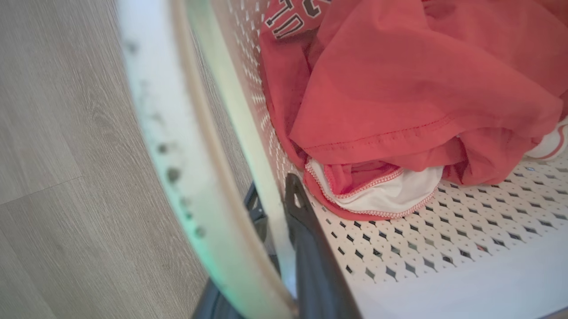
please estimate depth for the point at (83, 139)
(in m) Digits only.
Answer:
0.348
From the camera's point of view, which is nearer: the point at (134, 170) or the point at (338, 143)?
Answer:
point at (338, 143)
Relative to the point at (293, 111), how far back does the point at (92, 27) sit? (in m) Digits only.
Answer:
0.162
